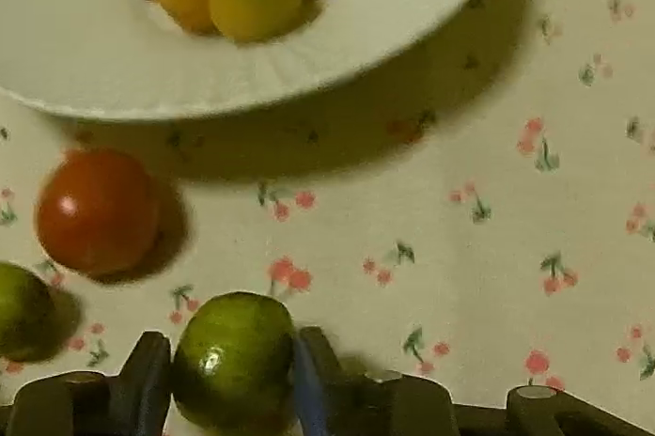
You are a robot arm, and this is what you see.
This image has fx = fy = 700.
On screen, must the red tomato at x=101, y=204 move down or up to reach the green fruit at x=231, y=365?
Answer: down
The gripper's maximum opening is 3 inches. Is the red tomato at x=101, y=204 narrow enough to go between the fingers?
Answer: yes
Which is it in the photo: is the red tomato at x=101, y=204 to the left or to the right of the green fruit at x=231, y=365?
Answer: left
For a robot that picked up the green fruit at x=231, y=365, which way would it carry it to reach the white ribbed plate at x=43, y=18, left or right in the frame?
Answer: left
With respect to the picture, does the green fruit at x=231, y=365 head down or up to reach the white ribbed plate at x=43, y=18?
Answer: up
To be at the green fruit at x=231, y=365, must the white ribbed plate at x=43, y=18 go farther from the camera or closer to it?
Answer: closer
